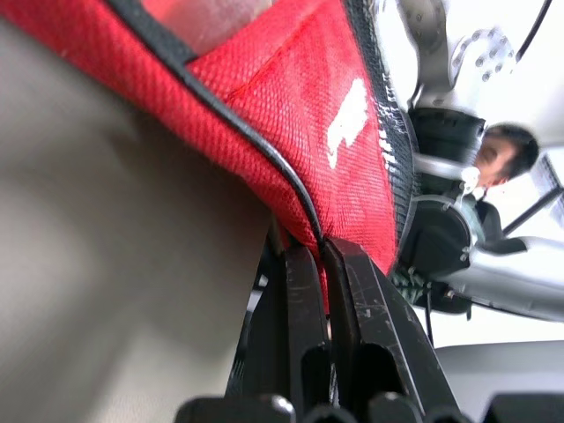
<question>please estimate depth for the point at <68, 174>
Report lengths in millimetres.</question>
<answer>Around 89 millimetres.</answer>
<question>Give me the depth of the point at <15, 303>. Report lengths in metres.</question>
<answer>Around 0.080 metres.</answer>
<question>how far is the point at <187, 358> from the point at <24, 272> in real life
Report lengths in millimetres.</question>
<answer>Around 59 millimetres.</answer>
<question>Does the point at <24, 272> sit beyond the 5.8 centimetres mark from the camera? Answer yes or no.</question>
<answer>Yes.</answer>
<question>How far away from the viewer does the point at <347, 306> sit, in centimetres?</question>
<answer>Around 6.9 centimetres.</answer>
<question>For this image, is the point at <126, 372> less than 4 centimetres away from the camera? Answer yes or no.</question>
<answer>No.</answer>
